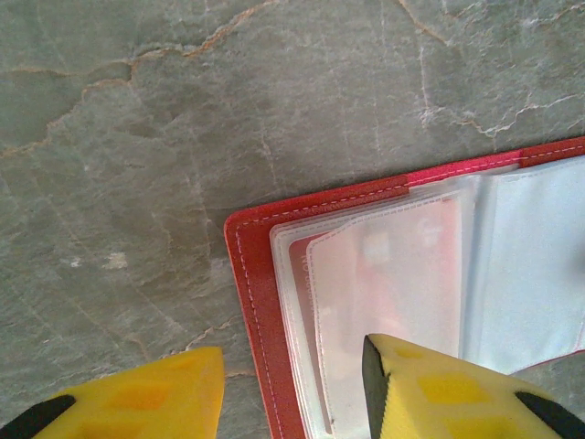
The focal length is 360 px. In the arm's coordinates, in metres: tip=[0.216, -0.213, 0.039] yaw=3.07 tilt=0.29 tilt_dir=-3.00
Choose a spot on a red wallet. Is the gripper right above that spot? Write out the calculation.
Red wallet: at (249, 226)
Where the gripper would land: (272, 303)
Offset right in the image ≈ -0.006 m
Offset up in the image ≈ 0.027 m
Image right, in the arm's axes = (cos(yaw), sin(yaw)) = (cos(3.07), sin(3.07)) = (-0.997, 0.072)
Image up, in the arm's axes = (-sin(yaw), cos(yaw)) = (-0.072, -0.997)
Move = offset right · image right + offset up · image up = -0.006 · (-0.997, 0.072) + 0.027 · (-0.072, -0.997) = (0.004, -0.027) m
Goal = tip + move = (0.216, -0.213) + (0.004, -0.027) = (0.220, -0.240) m
Distance to move = √(0.004² + (-0.027)²) = 0.027 m
Lined up (within 0.02 m)? 0.027 ≥ 0.02, so no
